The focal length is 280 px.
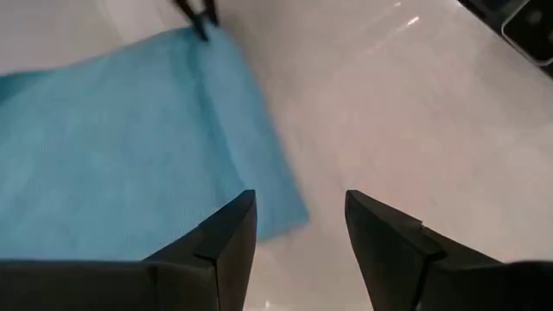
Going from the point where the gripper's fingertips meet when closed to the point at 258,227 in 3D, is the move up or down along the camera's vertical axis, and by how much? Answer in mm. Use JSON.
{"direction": "down", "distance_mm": 30}

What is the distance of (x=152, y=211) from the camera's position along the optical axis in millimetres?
214

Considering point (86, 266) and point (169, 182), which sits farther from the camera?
point (169, 182)

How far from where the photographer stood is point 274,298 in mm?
185

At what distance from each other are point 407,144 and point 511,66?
0.332 feet

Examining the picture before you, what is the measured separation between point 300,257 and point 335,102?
0.396 ft

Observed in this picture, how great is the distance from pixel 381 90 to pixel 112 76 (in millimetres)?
239

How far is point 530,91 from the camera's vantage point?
20.0 cm

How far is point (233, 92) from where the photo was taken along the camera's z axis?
9.19 inches

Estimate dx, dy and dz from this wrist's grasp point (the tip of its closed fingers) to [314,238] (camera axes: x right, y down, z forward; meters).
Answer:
(0.014, 0.036, 0.084)

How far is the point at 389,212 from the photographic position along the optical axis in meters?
0.085

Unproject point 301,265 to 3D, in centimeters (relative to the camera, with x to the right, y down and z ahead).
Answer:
(1.6, 7.3, 18.9)

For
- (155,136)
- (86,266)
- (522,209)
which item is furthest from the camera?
(155,136)

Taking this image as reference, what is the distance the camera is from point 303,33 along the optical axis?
249 millimetres

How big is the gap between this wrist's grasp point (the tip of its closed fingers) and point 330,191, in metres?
0.096

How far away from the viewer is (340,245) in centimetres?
18.9

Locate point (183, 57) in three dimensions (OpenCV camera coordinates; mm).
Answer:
(-86, -91, 252)

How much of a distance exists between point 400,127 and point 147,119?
206 millimetres

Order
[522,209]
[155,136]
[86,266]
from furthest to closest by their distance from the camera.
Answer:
[155,136], [522,209], [86,266]

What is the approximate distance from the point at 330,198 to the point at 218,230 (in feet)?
0.452

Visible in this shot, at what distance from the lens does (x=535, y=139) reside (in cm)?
19.1

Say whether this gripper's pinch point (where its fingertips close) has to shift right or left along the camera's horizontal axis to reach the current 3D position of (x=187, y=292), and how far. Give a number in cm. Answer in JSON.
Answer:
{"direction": "left", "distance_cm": 2.5}

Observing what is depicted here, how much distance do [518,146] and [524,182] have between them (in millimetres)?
25

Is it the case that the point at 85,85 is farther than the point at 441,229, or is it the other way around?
the point at 85,85

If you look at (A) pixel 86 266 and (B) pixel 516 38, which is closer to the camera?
(A) pixel 86 266

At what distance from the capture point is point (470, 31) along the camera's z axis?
0.728ft

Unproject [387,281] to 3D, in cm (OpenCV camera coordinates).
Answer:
(3.2, 3.6, 8.1)
